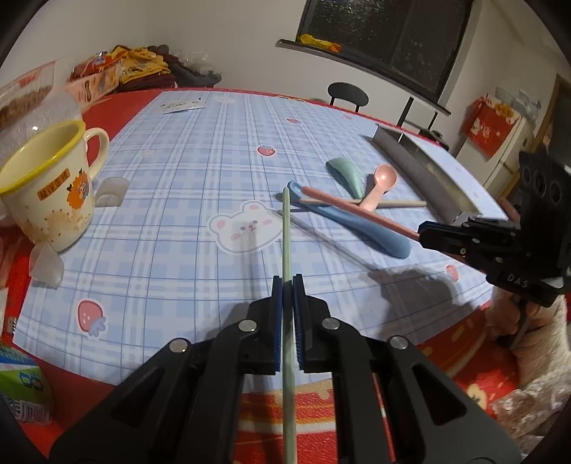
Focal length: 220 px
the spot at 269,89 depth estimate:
112.4 centimeters
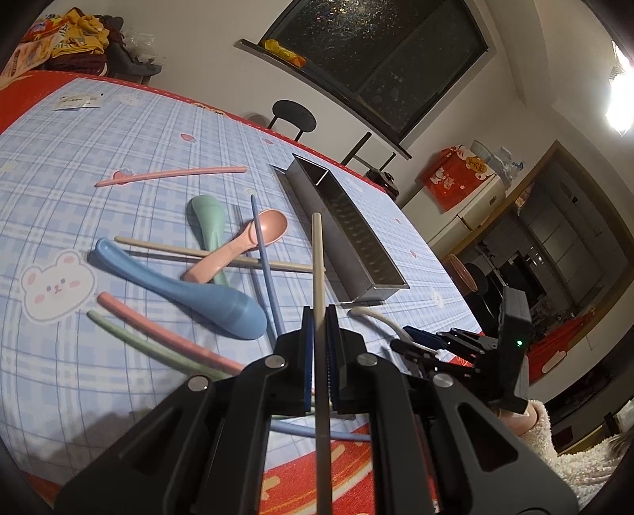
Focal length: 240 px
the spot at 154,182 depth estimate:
21.3 centimeters
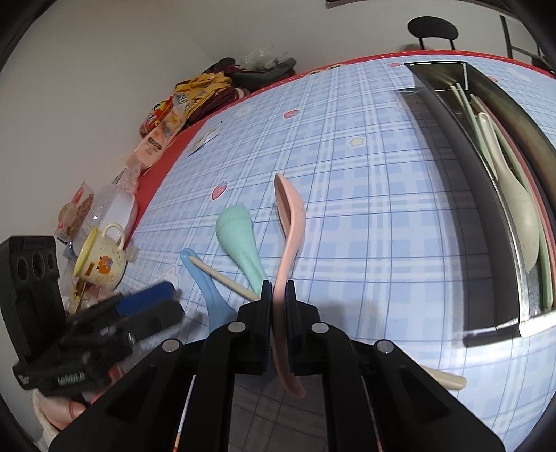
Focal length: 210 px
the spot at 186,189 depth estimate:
32.3 centimeters
